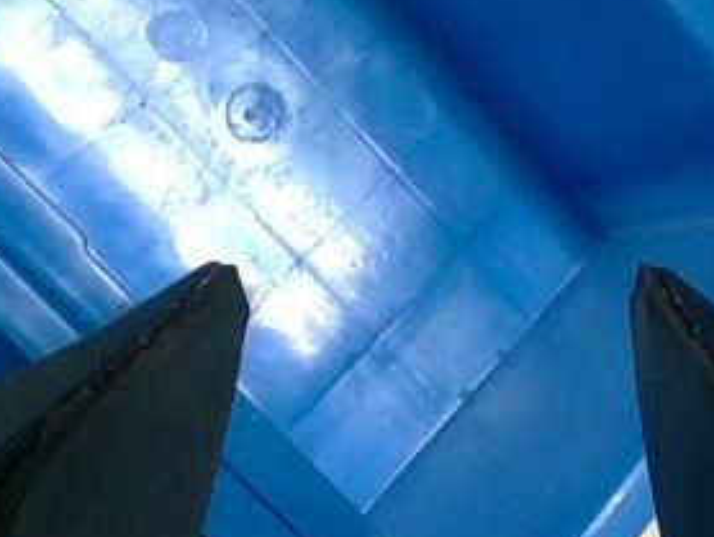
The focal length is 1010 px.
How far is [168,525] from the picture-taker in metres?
0.123

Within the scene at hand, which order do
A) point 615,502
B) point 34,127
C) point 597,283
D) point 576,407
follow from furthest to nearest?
point 597,283
point 34,127
point 576,407
point 615,502

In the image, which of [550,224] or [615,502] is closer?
[615,502]

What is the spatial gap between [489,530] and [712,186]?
11.1cm

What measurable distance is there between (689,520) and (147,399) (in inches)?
2.42

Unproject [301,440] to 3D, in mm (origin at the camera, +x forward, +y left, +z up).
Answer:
(310, 16, -51)

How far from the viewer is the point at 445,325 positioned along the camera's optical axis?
322 mm

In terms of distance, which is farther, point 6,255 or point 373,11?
point 373,11

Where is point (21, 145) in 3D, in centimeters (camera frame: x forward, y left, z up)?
(29.3, 9.3, 3.5)

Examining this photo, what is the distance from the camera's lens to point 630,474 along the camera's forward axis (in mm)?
218

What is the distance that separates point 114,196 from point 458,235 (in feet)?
0.347

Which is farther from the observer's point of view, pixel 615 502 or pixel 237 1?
pixel 237 1

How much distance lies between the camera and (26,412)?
95 mm

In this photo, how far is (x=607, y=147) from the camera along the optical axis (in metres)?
0.299

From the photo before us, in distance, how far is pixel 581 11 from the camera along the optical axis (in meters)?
0.256

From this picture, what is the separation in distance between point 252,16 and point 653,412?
21.4cm

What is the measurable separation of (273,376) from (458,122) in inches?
3.93

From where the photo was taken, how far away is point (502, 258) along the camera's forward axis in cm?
32.8

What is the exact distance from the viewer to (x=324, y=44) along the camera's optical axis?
316 millimetres

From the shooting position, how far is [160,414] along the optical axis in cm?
11.8

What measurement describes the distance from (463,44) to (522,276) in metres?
0.078

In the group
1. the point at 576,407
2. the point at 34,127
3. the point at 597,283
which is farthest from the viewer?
the point at 597,283

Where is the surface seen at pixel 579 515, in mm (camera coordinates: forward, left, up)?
(221, -49, -54)
